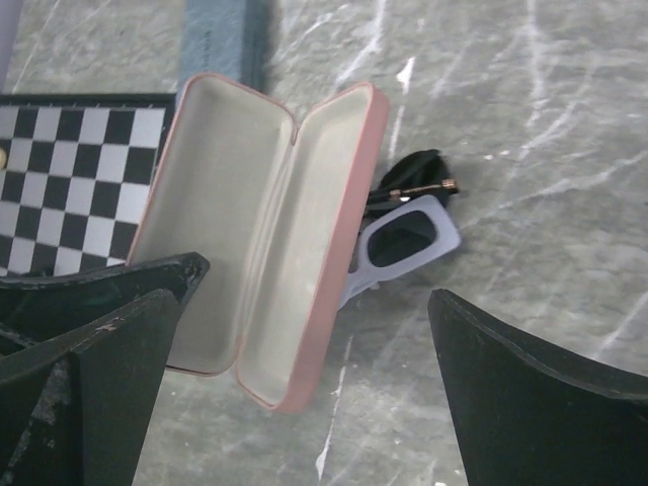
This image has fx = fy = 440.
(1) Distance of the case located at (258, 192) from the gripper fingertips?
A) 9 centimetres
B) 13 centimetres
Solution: B) 13 centimetres
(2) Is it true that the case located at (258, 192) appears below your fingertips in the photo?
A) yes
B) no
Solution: B) no
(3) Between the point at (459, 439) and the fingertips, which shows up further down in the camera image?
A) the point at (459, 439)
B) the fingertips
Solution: A) the point at (459, 439)
